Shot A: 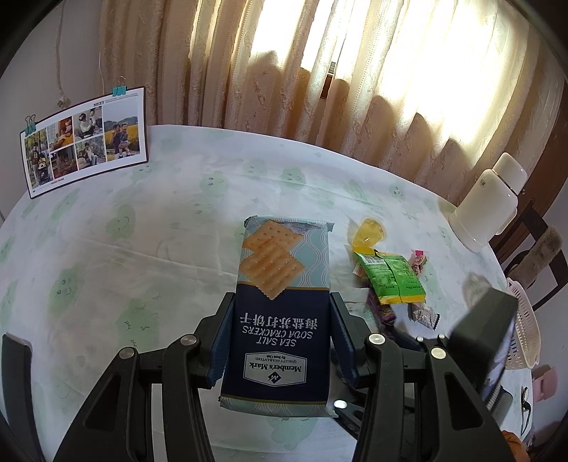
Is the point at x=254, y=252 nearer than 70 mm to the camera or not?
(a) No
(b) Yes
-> a
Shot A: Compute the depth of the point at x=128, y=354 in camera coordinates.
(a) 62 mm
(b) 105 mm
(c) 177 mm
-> a
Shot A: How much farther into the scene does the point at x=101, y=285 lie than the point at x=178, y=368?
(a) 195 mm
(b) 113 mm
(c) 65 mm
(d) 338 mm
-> b
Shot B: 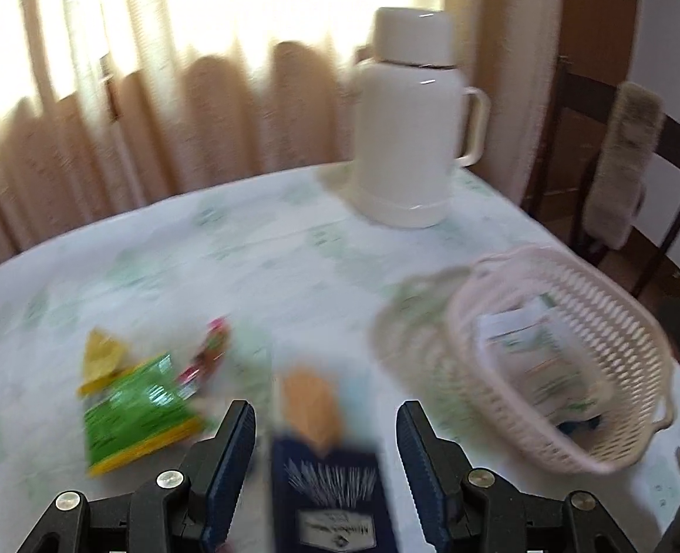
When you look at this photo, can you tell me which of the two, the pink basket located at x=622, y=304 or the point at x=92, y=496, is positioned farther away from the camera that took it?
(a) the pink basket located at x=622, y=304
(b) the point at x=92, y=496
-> a
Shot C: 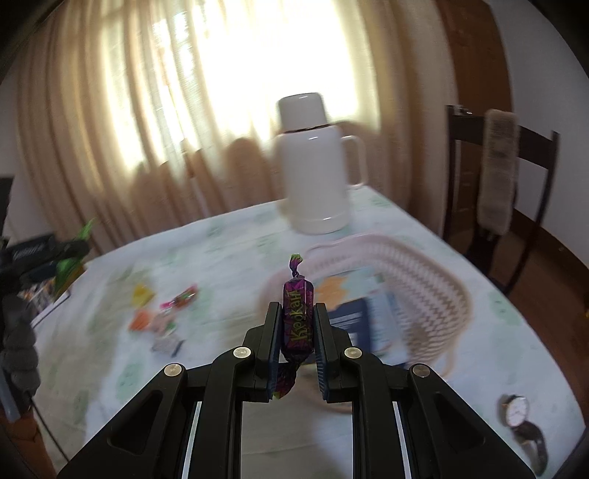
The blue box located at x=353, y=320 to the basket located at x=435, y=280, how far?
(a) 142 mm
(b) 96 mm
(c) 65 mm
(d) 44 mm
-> b
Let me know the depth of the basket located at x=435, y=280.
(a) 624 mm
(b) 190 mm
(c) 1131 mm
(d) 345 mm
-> b
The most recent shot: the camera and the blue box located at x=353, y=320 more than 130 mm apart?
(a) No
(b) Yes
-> b
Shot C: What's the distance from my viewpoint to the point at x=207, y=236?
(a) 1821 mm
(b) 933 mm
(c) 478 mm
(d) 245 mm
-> c
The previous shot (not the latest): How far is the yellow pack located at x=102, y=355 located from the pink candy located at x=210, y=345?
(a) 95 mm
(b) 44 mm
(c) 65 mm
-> a
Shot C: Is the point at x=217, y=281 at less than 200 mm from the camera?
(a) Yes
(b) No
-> b
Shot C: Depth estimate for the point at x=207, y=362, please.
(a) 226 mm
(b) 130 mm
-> a
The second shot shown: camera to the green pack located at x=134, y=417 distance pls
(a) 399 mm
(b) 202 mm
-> b
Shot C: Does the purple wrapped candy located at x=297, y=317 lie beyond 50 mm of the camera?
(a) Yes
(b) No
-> a
